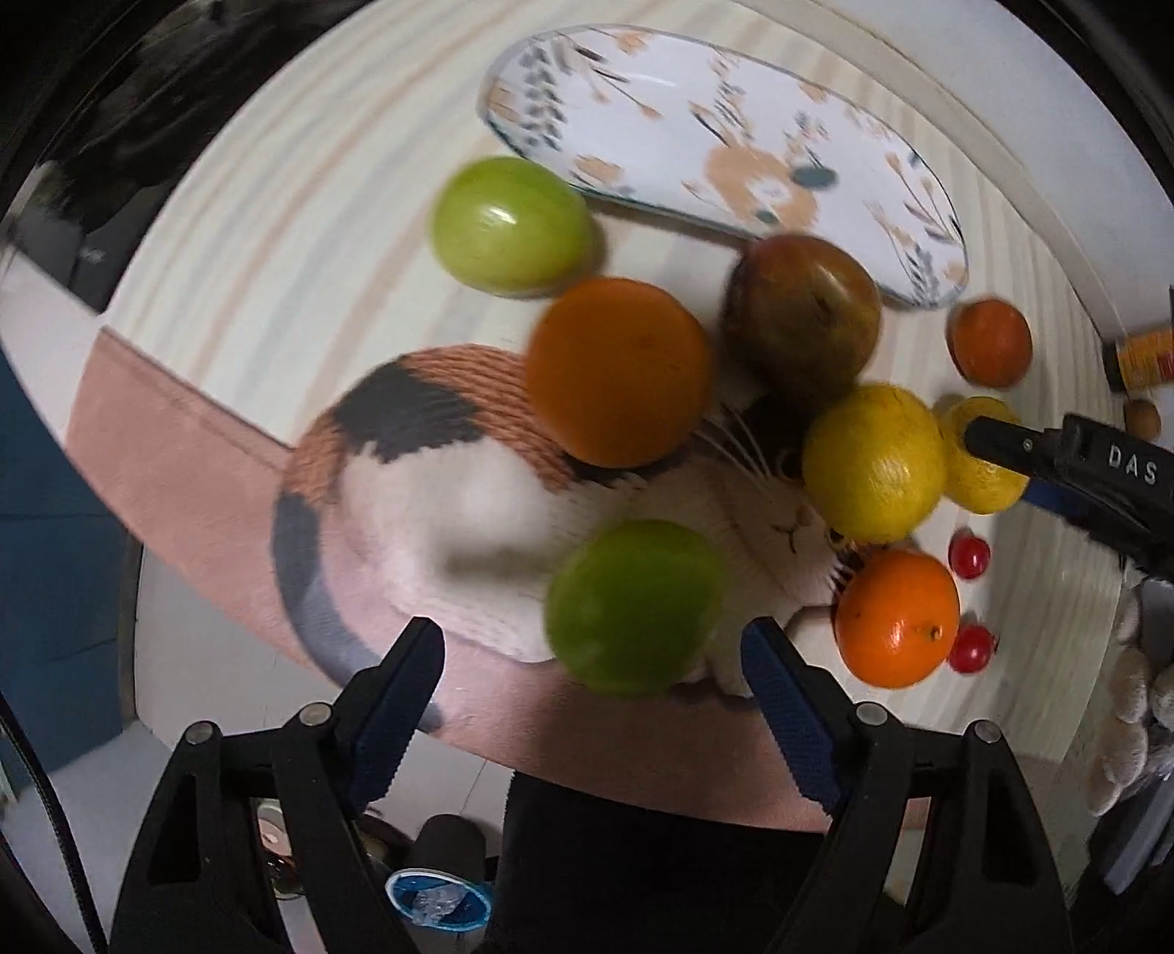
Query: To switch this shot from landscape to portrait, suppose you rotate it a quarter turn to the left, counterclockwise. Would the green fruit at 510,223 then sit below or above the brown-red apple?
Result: below
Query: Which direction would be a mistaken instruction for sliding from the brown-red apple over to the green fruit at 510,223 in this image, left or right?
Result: right
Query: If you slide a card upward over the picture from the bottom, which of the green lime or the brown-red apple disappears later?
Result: the brown-red apple
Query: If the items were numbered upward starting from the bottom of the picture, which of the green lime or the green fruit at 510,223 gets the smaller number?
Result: the green lime
